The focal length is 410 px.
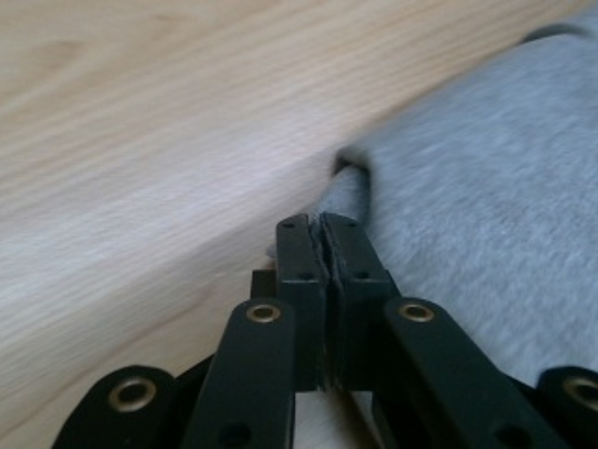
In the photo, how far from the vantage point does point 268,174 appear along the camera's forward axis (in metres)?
0.134

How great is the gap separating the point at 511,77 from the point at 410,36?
4.8cm

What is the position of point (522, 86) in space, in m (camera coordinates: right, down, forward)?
(0.079, -0.049, 0.148)

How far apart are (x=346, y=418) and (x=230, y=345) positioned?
66mm

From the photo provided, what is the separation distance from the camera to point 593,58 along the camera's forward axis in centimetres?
16.0

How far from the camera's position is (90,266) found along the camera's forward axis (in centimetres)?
10.9

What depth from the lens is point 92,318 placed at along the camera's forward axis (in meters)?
0.105

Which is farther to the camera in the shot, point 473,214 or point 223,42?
point 223,42

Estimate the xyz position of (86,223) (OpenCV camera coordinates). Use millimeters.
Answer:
(-61, 0, 113)

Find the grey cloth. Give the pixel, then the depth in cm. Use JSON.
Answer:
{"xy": [522, 188], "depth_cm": 13.7}

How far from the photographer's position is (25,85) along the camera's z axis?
0.121 m

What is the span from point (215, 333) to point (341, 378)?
45 millimetres

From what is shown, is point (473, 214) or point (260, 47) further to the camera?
point (260, 47)

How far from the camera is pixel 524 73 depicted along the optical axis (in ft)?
0.491

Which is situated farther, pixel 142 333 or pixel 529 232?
pixel 529 232

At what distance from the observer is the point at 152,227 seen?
0.118 meters

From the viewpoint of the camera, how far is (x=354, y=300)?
0.077 meters
